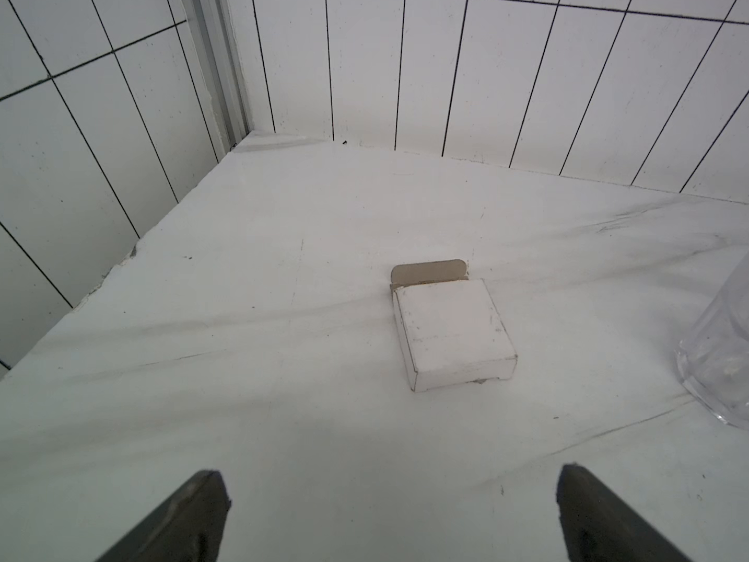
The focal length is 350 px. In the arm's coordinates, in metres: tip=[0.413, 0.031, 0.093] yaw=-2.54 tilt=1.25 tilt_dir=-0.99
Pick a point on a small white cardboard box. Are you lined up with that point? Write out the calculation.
Small white cardboard box: at (455, 342)
Going straight down, the gripper lands at: (366, 546)
Offset right in the image ≈ 0.048 m
Offset up in the image ≈ 0.086 m
Image right, in the arm's axes = (cos(yaw), sin(yaw)) = (cos(-2.54), sin(-2.54)) = (-0.824, -0.566)
Image up, in the arm's axes = (-sin(yaw), cos(yaw)) = (0.566, -0.824)
Move = offset right × image right + offset up × image up = 0.048 × (-0.824, -0.566) + 0.086 × (0.566, -0.824) = (0.009, -0.098) m
Target = tip + move = (0.413, 0.031) + (0.009, -0.098) = (0.422, -0.067) m
Distance to move = √(0.009² + (-0.098)²) = 0.098 m
Lined up (within 0.02 m)? 0.098 ≥ 0.02, so no
